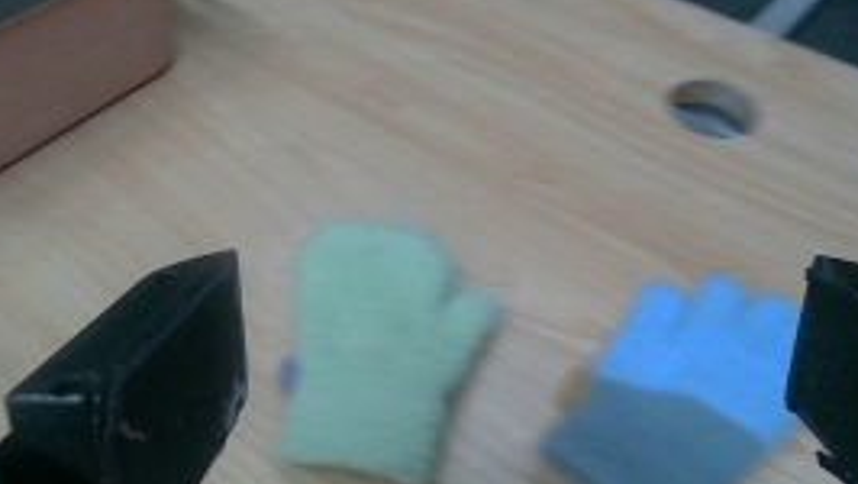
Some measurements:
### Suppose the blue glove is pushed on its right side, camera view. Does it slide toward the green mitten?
Yes

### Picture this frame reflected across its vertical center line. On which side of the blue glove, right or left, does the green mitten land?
Right

